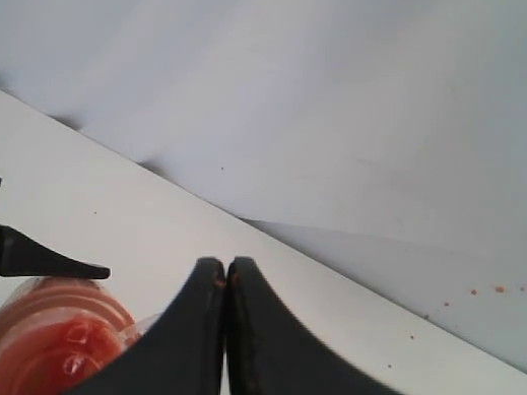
the bottle up/down from approach axis (gripper frame) = 44mm down
the bottle L/R of the fingertips = Left
end effector approach distance the bottle = 56mm
